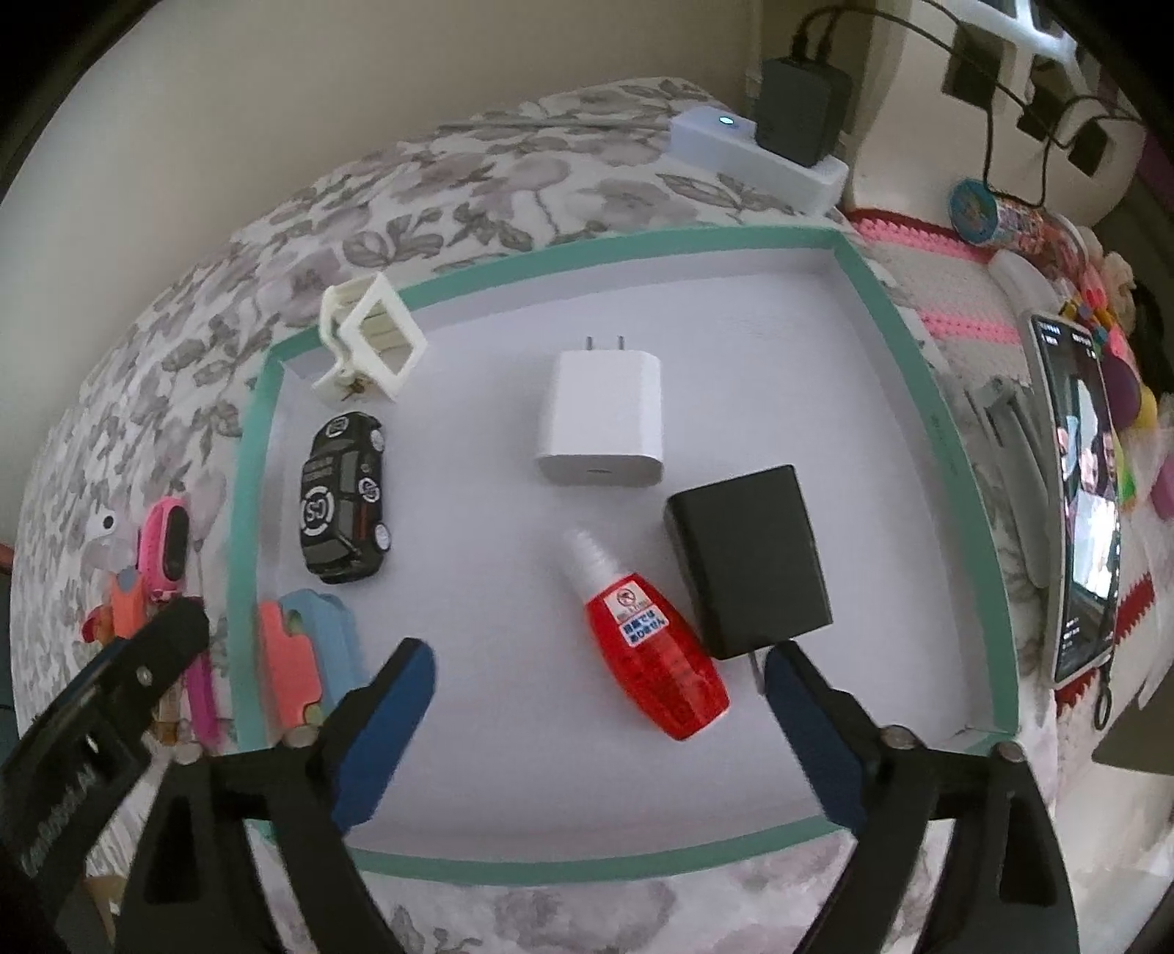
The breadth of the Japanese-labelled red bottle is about 0.026 m.
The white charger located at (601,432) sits 0.143 m from the camera.
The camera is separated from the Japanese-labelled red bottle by 0.130 m.
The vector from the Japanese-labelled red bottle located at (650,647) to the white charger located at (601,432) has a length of 0.069 m.
